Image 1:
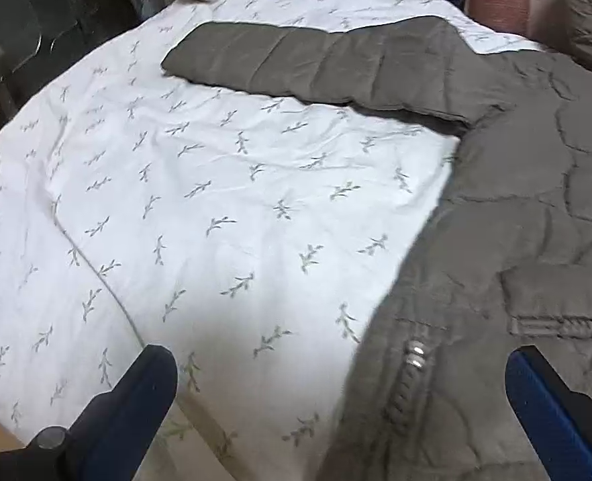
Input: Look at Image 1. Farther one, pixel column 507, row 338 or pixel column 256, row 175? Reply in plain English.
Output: Farther: pixel column 256, row 175
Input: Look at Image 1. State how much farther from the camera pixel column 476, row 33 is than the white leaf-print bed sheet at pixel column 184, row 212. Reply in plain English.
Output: About 17.8cm.
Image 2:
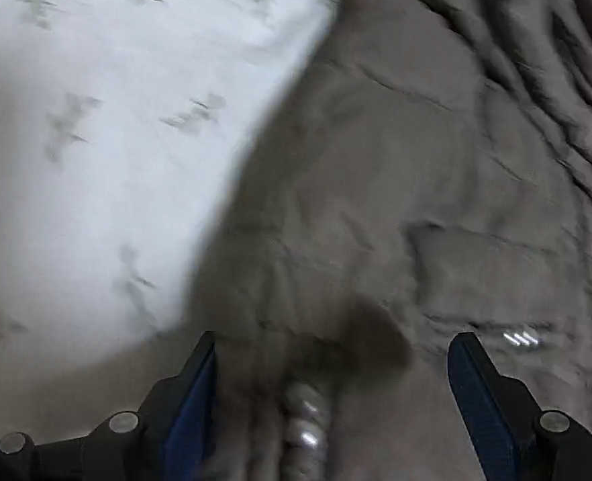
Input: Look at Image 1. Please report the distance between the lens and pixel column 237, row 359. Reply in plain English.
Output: Close to 24.8cm.
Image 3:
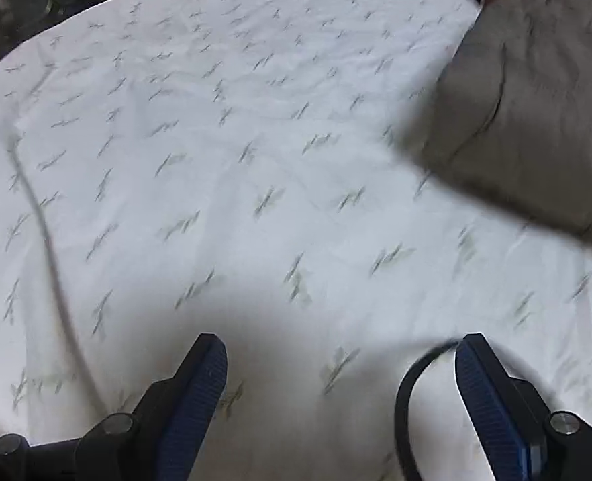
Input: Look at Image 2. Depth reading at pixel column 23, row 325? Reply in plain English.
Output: The depth is 9.3cm.
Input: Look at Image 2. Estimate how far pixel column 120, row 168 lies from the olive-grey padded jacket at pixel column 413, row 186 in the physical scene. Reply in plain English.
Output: Just about 11.2cm.
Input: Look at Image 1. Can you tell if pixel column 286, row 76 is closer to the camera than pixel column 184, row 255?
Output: no
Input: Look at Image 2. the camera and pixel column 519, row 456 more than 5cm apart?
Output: yes
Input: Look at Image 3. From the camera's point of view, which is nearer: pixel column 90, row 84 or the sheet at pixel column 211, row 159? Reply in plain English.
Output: I'd say the sheet at pixel column 211, row 159.
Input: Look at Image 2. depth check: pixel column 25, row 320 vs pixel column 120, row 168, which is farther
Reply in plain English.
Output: Pixel column 120, row 168 lies farther out.
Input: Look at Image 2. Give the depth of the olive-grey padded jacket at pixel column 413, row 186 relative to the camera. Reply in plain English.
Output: About 16.4cm.
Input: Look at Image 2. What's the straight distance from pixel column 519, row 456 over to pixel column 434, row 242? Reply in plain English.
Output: About 10.7cm, straight-line.
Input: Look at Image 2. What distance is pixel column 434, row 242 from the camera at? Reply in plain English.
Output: The camera is 16.1cm from pixel column 434, row 242.
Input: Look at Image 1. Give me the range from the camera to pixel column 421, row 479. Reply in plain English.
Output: Roughly 16.7cm.
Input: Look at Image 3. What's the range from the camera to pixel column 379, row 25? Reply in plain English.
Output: That's 44.3cm.
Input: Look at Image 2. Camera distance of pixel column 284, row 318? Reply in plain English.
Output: I'd estimate 12.5cm.
